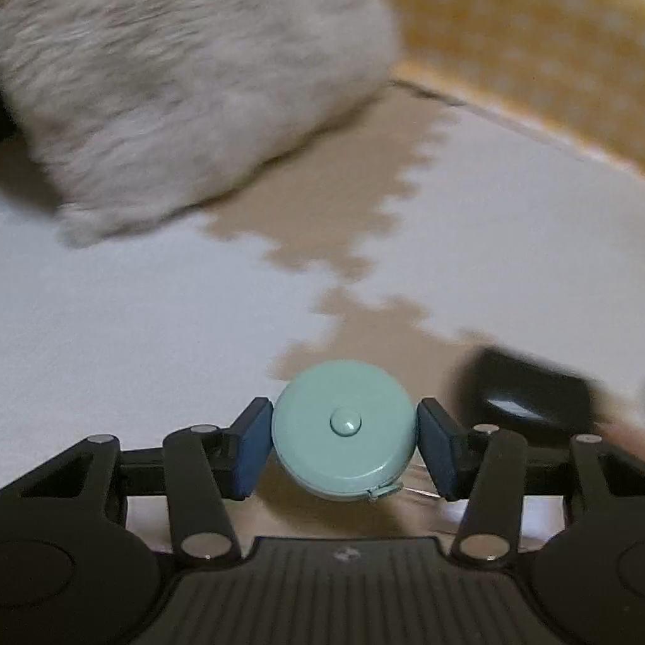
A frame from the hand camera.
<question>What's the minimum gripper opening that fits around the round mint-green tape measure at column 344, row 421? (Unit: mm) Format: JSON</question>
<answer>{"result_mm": 43}</answer>
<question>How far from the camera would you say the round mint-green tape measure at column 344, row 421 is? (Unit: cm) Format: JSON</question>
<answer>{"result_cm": 13.8}</answer>
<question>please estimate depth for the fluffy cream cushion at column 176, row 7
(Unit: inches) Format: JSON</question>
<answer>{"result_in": 7.9}</answer>
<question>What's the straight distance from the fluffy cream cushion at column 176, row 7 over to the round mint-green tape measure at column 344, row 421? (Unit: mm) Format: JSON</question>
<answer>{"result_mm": 219}</answer>
